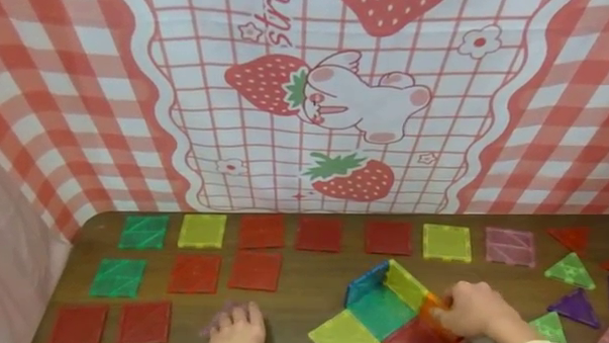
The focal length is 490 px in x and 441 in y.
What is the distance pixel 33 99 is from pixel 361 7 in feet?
1.478

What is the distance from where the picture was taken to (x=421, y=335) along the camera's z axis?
0.676m

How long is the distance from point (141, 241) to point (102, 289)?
0.370 feet

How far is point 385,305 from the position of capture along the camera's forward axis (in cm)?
73.2

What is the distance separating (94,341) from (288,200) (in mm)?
380

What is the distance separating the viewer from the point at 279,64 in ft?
1.889

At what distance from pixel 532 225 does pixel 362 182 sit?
31.3 centimetres

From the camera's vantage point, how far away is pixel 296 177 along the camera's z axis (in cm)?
77.0

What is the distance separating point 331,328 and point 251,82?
0.395m

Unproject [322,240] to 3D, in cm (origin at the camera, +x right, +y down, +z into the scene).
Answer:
(3.1, 12.9, 82.0)

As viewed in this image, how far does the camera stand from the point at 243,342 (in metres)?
0.585

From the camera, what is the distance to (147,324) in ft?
2.321

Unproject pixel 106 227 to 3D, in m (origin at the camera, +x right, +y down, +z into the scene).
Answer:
(-0.347, 0.110, 0.849)

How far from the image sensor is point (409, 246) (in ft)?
2.627

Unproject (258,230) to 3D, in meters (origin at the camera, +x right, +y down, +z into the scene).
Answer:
(-0.080, 0.112, 0.841)

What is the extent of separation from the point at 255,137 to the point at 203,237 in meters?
0.246

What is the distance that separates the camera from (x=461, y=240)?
31.85 inches

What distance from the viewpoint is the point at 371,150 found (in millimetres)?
705
